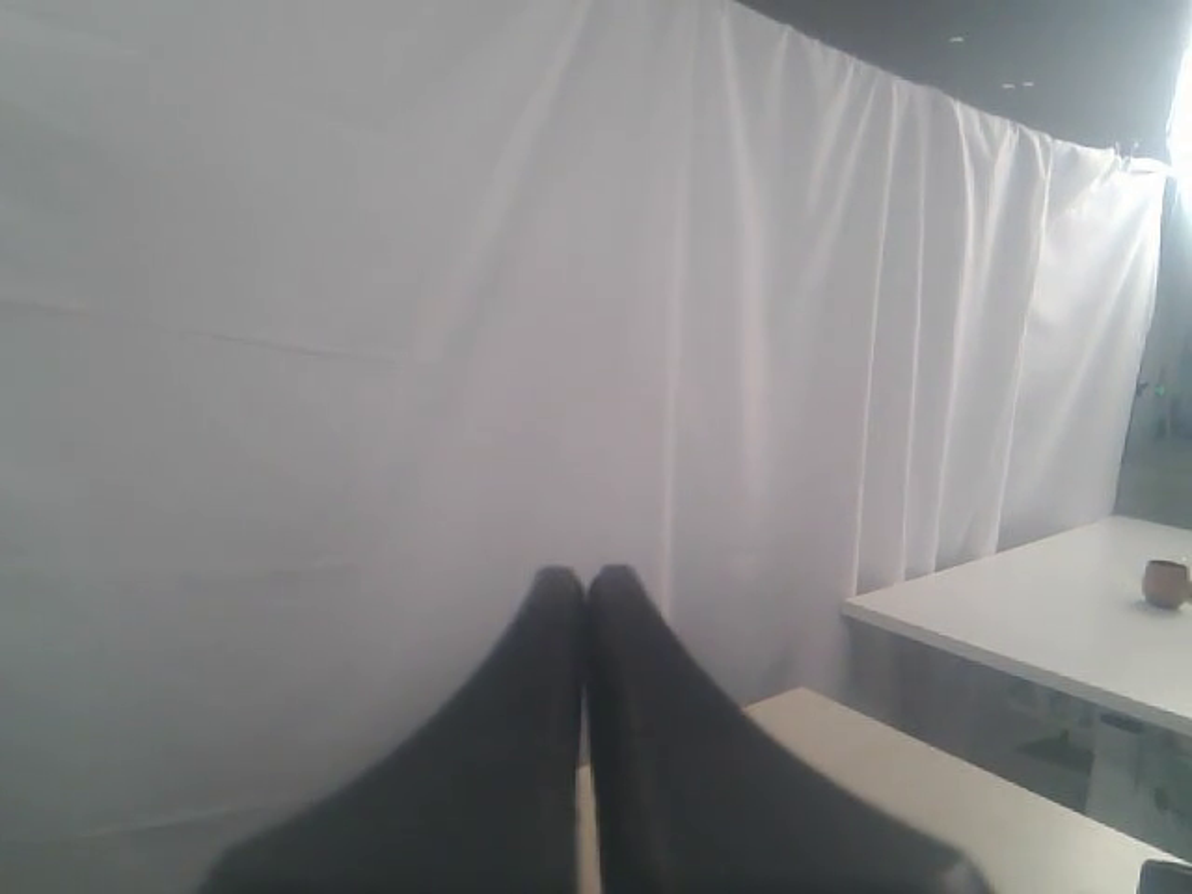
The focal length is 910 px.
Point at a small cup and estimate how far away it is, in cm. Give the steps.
Pixel: (1164, 583)
Opposite edges: (1166, 559), (1166, 609)
Size in the image = 609 - 559 = 50 px
Real size ≈ 8.7 cm
Depth = focal length · real size / size in the image = 910 · 8.7 / 50 = 158.3 cm
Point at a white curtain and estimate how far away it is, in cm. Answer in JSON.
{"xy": [466, 280], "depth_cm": 99.1}
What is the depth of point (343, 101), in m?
0.864
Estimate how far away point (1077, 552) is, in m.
1.951
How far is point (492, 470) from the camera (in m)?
1.063
